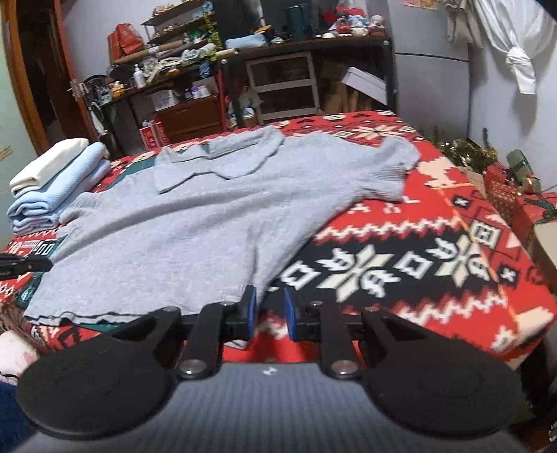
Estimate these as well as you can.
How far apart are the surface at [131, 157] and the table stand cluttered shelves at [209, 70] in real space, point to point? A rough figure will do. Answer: 112 centimeters
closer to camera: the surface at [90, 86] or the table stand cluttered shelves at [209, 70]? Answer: the table stand cluttered shelves at [209, 70]
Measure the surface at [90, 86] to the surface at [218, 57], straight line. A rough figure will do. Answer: 140 centimeters
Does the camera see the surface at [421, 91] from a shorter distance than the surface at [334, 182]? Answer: no
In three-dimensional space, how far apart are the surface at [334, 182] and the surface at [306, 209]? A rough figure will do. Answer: 6 centimeters
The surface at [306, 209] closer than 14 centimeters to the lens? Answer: no
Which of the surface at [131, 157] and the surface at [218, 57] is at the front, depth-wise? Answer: the surface at [131, 157]
